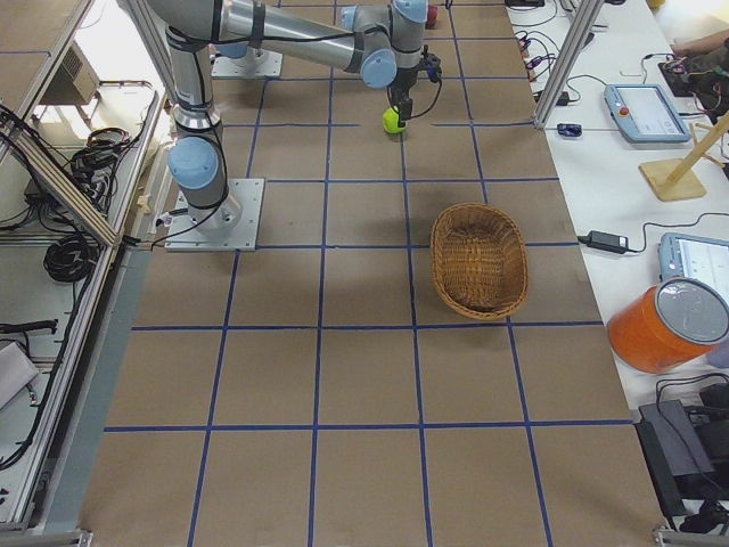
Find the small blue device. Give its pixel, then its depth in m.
(567, 130), 1.491 m
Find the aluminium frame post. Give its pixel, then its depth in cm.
(575, 37), 113.4 cm
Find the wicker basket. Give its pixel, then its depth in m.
(480, 256), 1.141 m
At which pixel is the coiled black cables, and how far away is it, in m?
(67, 259), 1.984 m
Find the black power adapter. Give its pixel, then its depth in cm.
(594, 239), 125.7 cm
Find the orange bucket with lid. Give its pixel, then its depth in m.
(666, 325), 0.920 m
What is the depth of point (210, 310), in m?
1.089
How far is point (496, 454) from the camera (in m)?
0.915
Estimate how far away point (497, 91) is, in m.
1.505
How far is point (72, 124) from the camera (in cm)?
236.2
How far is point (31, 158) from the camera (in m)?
1.490
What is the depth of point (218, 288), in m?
1.120
